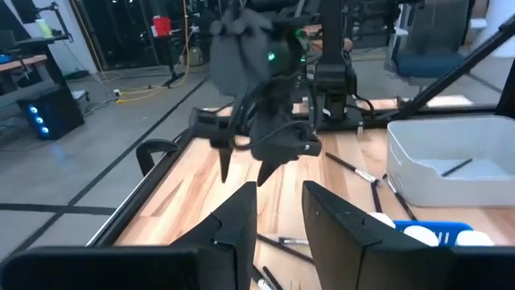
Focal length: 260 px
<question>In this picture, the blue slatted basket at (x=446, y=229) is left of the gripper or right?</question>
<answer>Right</answer>
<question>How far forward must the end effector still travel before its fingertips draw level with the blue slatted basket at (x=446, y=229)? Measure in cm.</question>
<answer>Approx. 14.5 centimetres</answer>
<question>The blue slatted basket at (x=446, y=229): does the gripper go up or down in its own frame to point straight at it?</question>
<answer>Down</answer>
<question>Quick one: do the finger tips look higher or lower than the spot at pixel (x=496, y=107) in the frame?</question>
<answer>Lower</answer>
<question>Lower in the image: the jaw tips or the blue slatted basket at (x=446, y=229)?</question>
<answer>The blue slatted basket at (x=446, y=229)</answer>
